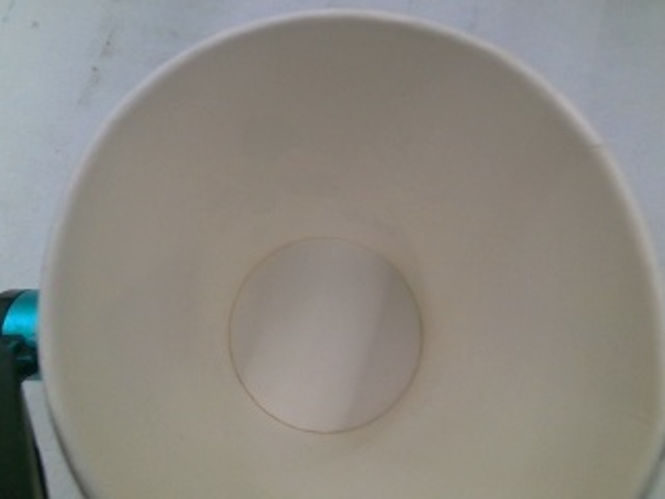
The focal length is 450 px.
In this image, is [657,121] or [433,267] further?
[657,121]

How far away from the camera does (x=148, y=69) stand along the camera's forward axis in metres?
0.147

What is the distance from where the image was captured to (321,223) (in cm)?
10.7

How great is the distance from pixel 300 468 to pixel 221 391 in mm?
22

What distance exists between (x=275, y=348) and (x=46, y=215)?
0.266 ft

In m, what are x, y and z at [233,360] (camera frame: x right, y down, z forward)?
(-0.027, 0.031, 0.124)

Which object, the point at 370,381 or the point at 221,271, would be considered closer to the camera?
the point at 221,271

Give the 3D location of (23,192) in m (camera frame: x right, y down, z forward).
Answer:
(-0.096, -0.018, 0.134)

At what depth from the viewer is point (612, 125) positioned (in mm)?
152

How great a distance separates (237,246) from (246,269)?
0.075 feet

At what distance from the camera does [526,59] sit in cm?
15.6

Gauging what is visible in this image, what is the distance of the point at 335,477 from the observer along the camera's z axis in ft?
0.297

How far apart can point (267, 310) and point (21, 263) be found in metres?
0.075

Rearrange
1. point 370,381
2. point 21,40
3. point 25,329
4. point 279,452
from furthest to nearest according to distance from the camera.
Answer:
1. point 21,40
2. point 370,381
3. point 279,452
4. point 25,329

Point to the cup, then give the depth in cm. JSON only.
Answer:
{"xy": [356, 281], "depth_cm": 13.3}

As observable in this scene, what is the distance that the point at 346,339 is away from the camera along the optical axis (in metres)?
0.129

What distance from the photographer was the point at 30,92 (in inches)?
5.63

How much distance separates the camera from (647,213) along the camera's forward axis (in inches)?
5.69
